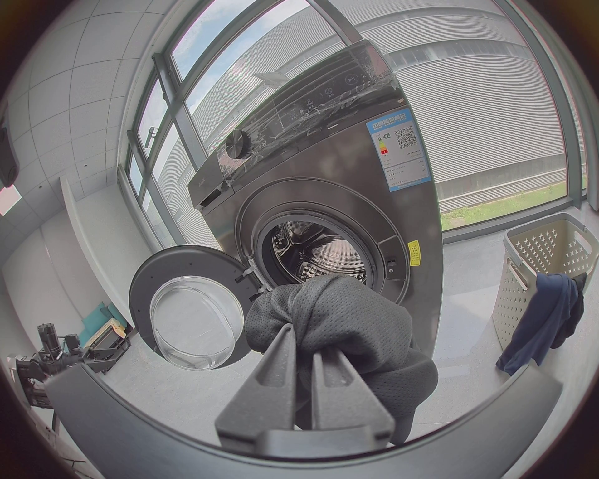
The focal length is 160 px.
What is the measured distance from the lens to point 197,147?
4.051 feet

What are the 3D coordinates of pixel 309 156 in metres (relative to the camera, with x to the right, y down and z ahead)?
(0.016, -0.140, 0.256)

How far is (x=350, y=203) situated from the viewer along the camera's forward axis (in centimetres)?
27.5

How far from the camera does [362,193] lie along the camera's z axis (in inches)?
9.99

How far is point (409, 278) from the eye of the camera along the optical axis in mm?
287

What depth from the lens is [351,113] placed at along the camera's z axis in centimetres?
19.6

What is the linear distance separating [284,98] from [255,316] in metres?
0.31

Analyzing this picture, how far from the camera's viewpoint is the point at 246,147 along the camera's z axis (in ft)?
0.94

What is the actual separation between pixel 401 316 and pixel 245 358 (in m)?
0.99

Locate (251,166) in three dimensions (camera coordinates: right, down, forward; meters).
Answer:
(-0.101, -0.148, 0.308)

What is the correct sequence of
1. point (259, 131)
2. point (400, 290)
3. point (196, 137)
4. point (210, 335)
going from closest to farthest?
1. point (259, 131)
2. point (400, 290)
3. point (210, 335)
4. point (196, 137)

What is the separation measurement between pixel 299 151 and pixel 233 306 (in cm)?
45.4

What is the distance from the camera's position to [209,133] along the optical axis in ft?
3.96

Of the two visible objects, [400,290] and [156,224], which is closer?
[400,290]

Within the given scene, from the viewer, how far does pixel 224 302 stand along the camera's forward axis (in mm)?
420

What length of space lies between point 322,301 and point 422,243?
262 millimetres

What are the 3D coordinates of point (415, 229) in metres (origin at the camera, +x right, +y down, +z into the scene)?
(0.196, -0.016, 0.240)

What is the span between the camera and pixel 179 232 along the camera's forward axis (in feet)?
7.35

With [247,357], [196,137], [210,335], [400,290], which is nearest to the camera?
[400,290]

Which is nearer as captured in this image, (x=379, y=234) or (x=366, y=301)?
(x=366, y=301)

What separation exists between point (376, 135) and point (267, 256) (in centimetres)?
41.2

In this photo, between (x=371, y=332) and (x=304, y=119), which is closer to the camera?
(x=371, y=332)

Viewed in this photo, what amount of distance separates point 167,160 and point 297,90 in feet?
7.78
